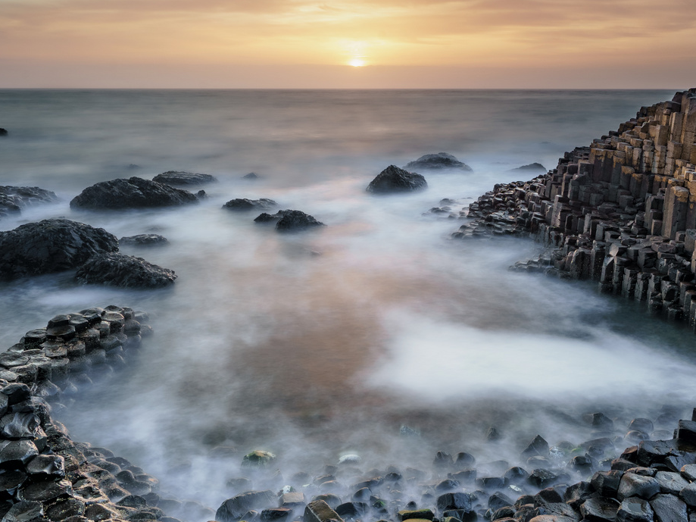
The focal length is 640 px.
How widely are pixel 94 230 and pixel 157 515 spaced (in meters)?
9.66

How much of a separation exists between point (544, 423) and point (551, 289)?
5.10m

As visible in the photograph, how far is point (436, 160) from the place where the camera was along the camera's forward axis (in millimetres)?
27675

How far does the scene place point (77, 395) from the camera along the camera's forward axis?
344 inches

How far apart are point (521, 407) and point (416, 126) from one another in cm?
4376

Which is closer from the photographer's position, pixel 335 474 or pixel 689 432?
pixel 689 432

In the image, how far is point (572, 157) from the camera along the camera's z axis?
16.0 m

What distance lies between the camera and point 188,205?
20879mm

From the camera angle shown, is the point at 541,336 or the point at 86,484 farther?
the point at 541,336

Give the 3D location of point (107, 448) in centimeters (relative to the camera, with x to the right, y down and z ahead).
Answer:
(-252, 200, 748)

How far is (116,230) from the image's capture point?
17976 mm

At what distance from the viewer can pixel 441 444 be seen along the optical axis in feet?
22.9

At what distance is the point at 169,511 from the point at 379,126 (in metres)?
46.2

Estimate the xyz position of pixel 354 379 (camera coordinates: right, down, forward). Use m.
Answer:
(0.12, 1.59, 8.82)

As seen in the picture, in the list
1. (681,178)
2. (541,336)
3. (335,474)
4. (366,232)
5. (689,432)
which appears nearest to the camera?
(689,432)

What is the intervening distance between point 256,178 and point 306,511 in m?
23.0

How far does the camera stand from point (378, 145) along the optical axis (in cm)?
3736

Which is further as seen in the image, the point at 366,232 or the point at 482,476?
the point at 366,232

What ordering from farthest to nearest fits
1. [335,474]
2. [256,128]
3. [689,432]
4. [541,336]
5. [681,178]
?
[256,128] → [681,178] → [541,336] → [335,474] → [689,432]

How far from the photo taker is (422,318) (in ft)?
36.3

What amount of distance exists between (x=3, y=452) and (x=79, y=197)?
15.8 m

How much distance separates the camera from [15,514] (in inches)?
209

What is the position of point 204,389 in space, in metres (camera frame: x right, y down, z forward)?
(-1.82, 1.66, 8.86)
